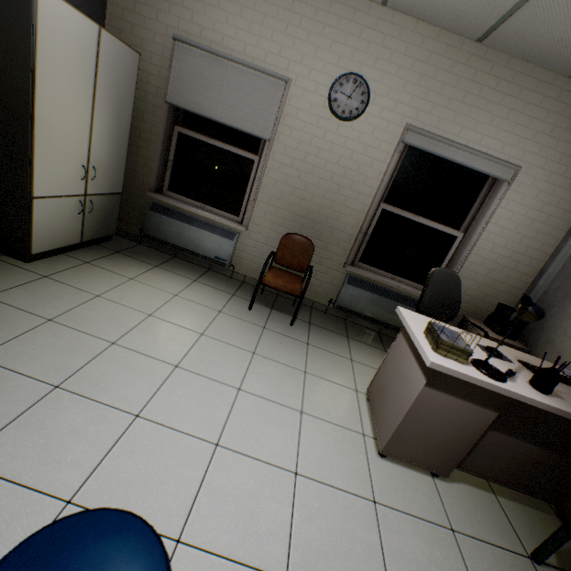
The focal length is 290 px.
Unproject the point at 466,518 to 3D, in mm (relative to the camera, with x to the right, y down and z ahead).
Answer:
(1149, 1483, 1844)

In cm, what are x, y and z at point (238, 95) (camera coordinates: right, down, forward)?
(-52, -212, 331)

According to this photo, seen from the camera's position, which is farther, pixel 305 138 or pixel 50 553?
pixel 305 138

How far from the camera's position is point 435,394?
1818mm

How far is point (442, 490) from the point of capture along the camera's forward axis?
1.98 metres

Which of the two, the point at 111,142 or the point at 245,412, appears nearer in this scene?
the point at 245,412

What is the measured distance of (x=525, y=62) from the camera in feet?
9.65

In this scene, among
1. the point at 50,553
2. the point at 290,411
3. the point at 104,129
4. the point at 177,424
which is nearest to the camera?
the point at 50,553

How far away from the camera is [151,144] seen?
11.9 ft

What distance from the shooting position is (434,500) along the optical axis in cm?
188

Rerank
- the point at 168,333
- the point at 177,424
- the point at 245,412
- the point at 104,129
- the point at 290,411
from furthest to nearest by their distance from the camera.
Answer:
the point at 104,129 > the point at 168,333 > the point at 290,411 > the point at 245,412 > the point at 177,424

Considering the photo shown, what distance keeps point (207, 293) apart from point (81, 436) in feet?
6.61

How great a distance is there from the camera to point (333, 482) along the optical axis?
5.79ft

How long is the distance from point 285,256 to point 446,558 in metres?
2.88

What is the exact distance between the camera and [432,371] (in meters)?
1.77

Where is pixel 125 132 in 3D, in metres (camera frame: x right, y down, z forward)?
(-1.80, -1.71, 3.32)

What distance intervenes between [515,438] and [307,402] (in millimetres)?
1398

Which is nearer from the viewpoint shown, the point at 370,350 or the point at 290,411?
the point at 290,411

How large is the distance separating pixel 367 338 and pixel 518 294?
6.51 ft

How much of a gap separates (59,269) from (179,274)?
45.9 inches

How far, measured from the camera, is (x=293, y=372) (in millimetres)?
2610

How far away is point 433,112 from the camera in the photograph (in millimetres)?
3170

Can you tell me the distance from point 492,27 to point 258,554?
14.0 feet
